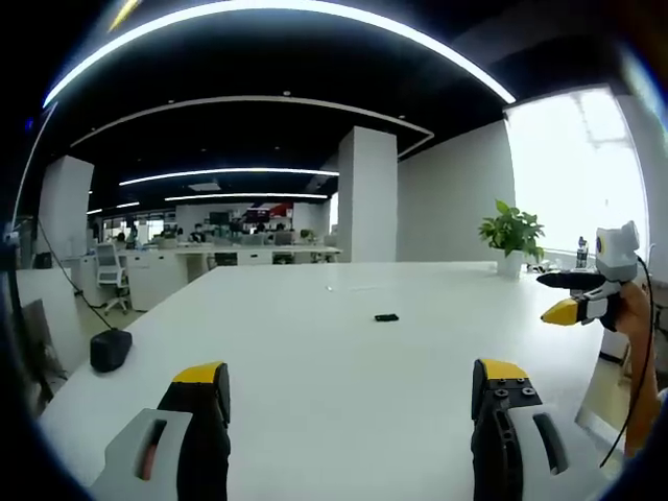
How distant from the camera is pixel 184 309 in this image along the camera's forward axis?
0.331 m

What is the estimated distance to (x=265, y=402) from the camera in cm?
15.7

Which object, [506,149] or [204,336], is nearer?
[204,336]

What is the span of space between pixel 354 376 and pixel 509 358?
0.691ft

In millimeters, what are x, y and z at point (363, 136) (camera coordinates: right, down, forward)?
(289, -1880, 2894)

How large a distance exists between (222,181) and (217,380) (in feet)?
19.592

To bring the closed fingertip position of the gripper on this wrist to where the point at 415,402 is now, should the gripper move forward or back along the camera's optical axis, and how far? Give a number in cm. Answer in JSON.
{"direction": "forward", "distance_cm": 4.1}

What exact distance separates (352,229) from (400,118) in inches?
70.17

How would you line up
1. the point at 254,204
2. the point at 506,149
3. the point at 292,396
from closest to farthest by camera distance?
1. the point at 292,396
2. the point at 506,149
3. the point at 254,204

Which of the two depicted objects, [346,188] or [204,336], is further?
[346,188]

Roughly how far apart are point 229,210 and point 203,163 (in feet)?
4.972

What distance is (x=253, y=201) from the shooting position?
528.1 centimetres

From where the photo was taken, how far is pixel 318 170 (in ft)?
15.111

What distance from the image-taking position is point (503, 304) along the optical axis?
1.462 ft

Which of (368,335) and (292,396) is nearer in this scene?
(292,396)

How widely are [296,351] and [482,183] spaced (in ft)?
9.629

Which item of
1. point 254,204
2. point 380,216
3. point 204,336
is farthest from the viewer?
point 254,204

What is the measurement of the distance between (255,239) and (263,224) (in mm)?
2428

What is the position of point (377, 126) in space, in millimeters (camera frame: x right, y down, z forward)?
(513, -2112, 2944)

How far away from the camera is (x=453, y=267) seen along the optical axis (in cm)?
105.8

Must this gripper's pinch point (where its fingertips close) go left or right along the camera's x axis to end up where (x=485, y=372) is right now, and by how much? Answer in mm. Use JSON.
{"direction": "right", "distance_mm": 68}

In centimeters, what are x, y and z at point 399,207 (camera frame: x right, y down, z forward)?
(105.6, -107.2, 407.7)

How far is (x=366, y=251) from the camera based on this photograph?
123.20 inches

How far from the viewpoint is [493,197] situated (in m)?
2.157

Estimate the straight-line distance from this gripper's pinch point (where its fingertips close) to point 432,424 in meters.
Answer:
0.111

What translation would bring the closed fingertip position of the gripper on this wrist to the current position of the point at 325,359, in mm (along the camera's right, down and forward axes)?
(-20, 63, 119)

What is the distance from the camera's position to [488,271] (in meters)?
0.931
